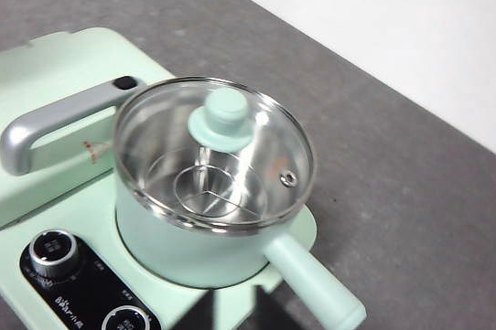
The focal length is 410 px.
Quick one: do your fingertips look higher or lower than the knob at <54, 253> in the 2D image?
lower
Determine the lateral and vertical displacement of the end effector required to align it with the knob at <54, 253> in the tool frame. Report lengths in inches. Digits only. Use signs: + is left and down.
[5.3, 3.0]
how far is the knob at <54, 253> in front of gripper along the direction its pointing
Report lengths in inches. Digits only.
6.7
